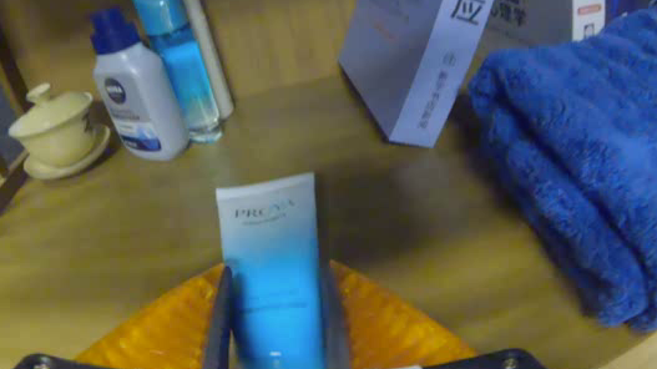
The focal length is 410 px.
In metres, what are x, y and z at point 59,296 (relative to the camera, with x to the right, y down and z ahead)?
(-0.147, 0.081, 0.188)

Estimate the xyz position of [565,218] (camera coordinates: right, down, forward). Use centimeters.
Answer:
(9.6, 2.0, 14.6)

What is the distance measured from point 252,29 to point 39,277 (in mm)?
290

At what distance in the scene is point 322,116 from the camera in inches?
12.68

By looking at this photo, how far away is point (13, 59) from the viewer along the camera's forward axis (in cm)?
29.5

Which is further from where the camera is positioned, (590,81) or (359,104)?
(359,104)

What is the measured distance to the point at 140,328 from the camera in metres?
0.099

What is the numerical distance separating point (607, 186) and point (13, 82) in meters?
0.454

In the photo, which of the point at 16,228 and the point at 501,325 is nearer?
the point at 501,325

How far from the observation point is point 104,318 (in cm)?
17.6

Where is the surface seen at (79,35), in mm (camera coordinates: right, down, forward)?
(-229, -150, 301)

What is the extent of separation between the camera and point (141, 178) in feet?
0.926

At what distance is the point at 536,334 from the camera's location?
14.2 cm

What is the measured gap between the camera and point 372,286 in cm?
13.5

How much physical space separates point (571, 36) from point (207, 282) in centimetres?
26.4

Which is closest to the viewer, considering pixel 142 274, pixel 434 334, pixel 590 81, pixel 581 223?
pixel 434 334

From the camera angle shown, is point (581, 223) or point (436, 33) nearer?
point (581, 223)

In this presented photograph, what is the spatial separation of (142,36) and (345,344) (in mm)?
274

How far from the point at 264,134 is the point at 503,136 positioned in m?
0.184

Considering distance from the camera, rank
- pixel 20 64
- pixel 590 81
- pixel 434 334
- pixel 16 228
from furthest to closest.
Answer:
pixel 20 64 → pixel 16 228 → pixel 590 81 → pixel 434 334

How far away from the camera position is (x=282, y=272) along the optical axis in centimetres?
14.8

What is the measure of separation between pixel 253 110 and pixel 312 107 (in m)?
0.055

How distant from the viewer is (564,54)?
188 millimetres
